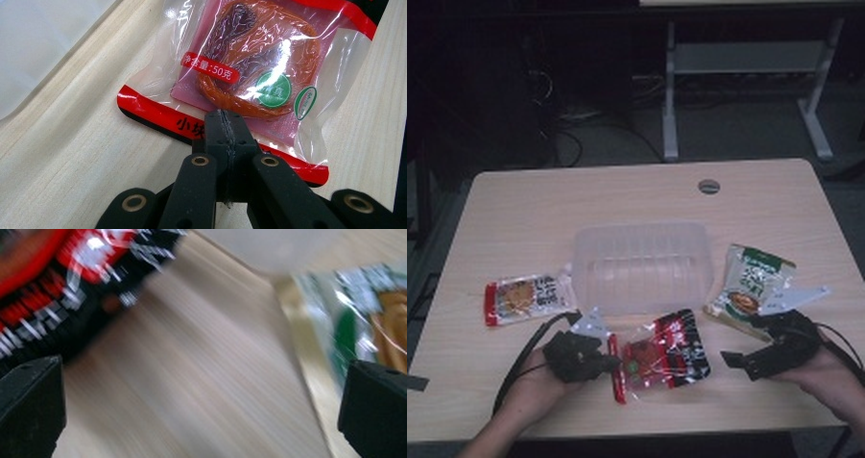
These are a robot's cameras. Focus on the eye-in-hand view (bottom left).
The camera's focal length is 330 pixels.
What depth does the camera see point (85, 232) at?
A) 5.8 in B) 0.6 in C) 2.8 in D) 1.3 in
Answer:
A
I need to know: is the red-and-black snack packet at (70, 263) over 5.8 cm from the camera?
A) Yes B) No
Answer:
A
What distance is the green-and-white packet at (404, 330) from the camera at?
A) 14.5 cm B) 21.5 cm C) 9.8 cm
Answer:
A
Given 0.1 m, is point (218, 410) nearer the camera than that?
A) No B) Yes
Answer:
A
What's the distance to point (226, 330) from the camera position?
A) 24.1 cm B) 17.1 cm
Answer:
B
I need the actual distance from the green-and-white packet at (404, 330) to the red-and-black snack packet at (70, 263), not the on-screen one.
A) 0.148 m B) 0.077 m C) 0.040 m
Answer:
A
